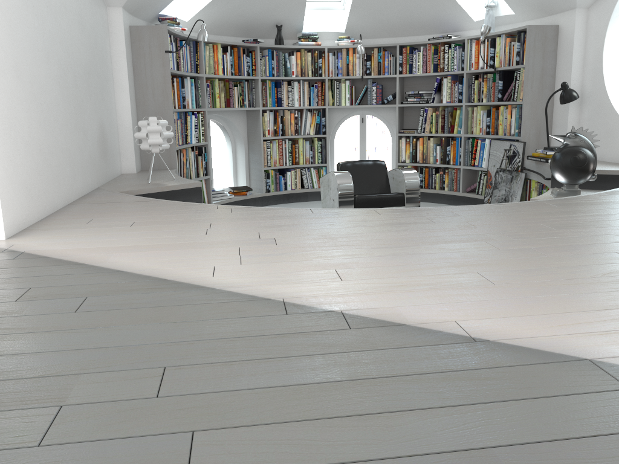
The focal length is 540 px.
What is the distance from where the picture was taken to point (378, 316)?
1.48 m

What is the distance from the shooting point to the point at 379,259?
202 cm

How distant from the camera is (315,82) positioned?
7323mm

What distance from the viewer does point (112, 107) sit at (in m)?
4.76

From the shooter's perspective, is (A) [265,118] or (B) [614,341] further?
(A) [265,118]

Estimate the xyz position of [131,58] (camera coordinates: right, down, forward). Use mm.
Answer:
(-1681, -1484, 5060)

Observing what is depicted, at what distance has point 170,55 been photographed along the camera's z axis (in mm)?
5298

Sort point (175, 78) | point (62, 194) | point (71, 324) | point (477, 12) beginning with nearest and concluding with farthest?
1. point (71, 324)
2. point (62, 194)
3. point (175, 78)
4. point (477, 12)

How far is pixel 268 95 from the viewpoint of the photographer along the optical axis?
6.94 meters

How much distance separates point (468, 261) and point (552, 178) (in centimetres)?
321

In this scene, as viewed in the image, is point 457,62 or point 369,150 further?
point 369,150

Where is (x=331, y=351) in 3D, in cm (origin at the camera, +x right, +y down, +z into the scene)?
(5, 32, 127)

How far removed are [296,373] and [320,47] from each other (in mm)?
6365

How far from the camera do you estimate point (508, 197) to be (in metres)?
5.85

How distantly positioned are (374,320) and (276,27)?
19.9 feet

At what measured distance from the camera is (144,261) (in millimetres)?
2058

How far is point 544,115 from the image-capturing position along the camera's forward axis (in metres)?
5.75

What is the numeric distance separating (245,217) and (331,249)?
822 millimetres

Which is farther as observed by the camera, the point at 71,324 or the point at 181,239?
the point at 181,239

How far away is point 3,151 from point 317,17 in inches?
212

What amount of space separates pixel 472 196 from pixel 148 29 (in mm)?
4143

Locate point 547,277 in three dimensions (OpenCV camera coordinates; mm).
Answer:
(788, 204, 1770)

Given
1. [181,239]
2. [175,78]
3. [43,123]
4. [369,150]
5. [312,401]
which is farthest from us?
[369,150]
